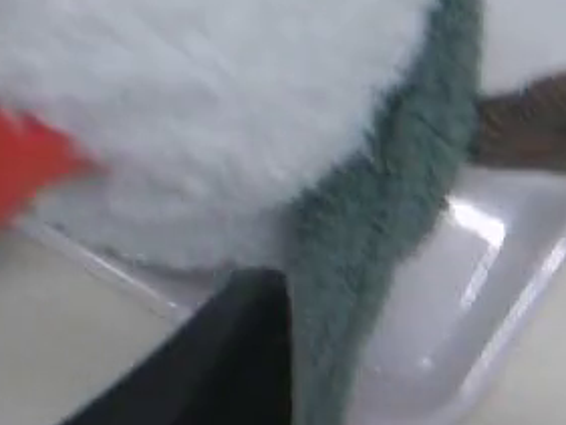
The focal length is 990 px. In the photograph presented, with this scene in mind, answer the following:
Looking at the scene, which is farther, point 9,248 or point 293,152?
point 9,248

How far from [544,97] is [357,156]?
0.044 m

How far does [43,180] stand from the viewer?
18.0 cm

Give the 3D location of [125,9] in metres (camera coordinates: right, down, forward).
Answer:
(-0.024, -0.032, 0.157)

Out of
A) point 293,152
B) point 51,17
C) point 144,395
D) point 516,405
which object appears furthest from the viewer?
point 516,405

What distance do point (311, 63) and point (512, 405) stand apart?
0.620 ft

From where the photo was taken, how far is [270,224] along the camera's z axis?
232mm

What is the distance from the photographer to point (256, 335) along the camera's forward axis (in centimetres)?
10.5

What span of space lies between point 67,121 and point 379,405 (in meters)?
0.185

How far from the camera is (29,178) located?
179mm

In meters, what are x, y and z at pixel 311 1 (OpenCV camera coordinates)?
(0.005, -0.036, 0.167)

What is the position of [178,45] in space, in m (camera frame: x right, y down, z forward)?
(-0.017, -0.027, 0.161)

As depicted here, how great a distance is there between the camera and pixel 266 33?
0.543 ft

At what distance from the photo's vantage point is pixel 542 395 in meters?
0.324

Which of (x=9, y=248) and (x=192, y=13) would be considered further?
(x=9, y=248)

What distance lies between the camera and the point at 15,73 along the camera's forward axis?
0.165 metres

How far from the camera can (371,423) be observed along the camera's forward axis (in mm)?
325

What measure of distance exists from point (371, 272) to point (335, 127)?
0.057m

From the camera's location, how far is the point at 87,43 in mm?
160

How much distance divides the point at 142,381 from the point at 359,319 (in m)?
0.154

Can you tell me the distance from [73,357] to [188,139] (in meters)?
0.171

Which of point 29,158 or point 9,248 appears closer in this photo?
point 29,158

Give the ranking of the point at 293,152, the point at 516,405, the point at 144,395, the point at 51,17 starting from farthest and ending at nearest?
the point at 516,405 > the point at 293,152 > the point at 51,17 > the point at 144,395
